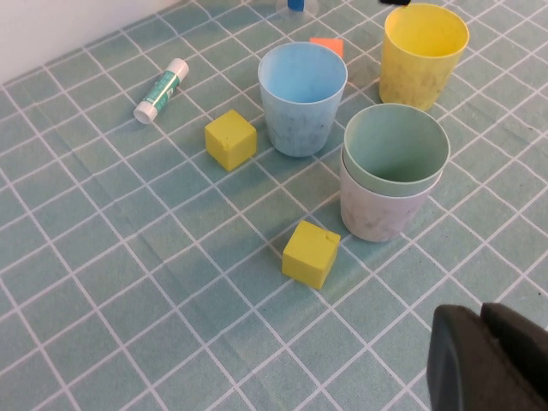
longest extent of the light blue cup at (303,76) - 10 cm
